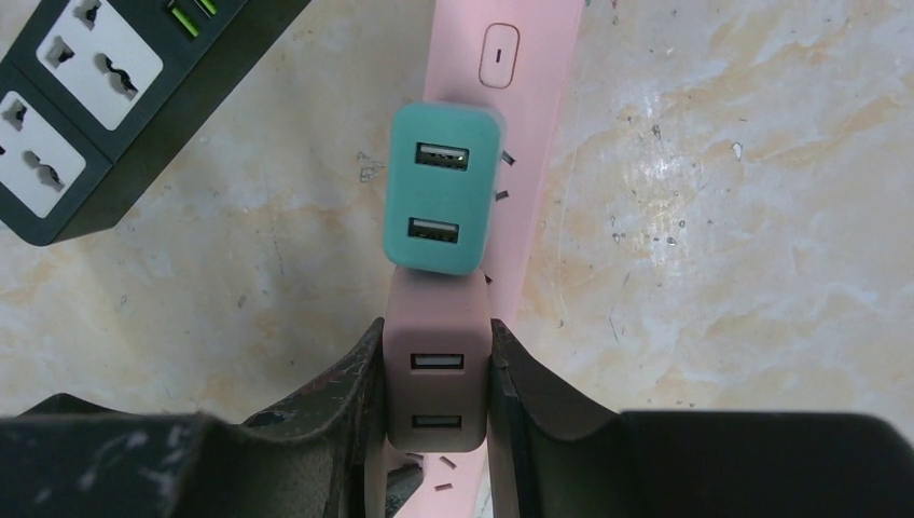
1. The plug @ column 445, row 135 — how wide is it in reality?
2.5 cm
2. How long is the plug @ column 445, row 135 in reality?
4.0 cm
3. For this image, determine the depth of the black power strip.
15.8 cm
